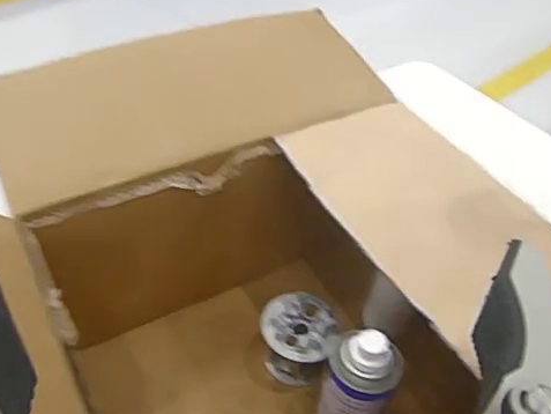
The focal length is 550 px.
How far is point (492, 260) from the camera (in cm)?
33.2
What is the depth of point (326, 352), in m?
0.39
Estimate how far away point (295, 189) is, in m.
0.44
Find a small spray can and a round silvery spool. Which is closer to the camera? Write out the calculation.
Small spray can: pixel (357, 390), depth ≈ 33.1 cm
Round silvery spool: pixel (296, 333), depth ≈ 40.2 cm
Compare the depths: 33.1 < 40.2
Closer to the camera: small spray can
